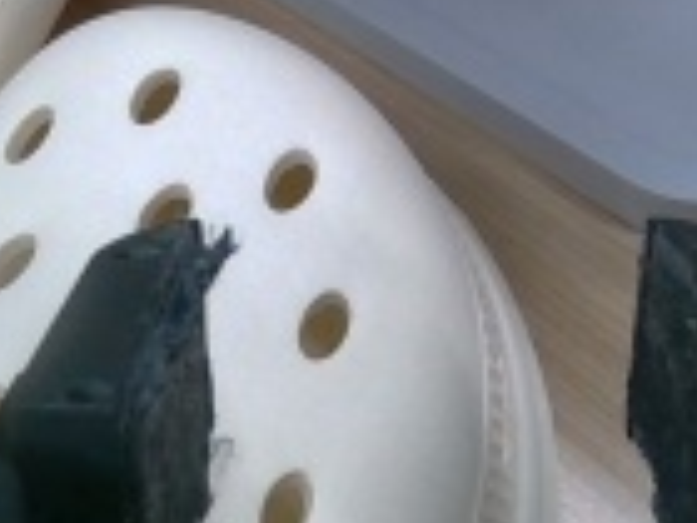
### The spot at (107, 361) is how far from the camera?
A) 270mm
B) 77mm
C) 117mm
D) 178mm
B

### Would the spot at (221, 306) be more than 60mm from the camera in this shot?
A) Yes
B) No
A

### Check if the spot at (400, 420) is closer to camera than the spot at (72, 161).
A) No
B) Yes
B

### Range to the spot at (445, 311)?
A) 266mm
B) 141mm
B

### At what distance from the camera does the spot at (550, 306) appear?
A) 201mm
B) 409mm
A

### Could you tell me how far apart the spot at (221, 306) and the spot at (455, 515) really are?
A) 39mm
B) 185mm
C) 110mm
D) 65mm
A

